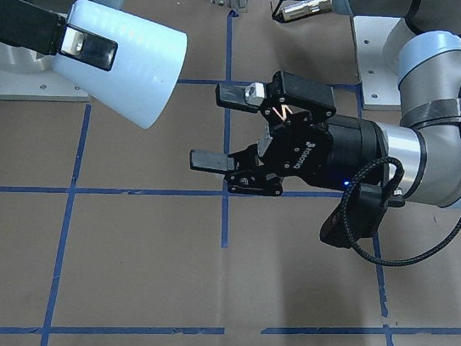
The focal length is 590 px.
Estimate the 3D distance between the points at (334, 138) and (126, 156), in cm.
53.7
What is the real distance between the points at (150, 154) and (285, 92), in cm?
54.2
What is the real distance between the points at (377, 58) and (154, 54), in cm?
75.8
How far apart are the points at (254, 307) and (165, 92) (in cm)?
46.9
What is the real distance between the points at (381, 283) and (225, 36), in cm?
58.9
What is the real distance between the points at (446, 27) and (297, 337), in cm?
58.5
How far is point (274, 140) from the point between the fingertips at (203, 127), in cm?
6.8
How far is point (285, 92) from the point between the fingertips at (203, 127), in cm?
9.1
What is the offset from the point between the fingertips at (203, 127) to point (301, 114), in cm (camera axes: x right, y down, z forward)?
9.2, -1.4, 0.5
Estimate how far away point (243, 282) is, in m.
0.895
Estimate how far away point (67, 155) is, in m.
0.994
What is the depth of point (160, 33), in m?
0.455
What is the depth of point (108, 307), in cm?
86.3
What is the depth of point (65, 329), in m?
0.842
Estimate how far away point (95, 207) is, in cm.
94.7
